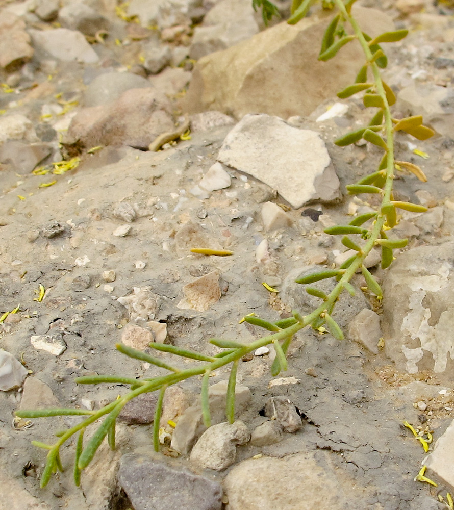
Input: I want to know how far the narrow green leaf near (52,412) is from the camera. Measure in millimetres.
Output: 168
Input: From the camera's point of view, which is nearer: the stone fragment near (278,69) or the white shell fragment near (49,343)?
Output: white shell fragment
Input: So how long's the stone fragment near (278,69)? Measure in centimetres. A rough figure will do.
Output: 8
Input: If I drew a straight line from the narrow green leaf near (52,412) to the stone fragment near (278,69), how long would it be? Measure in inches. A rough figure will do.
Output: 7
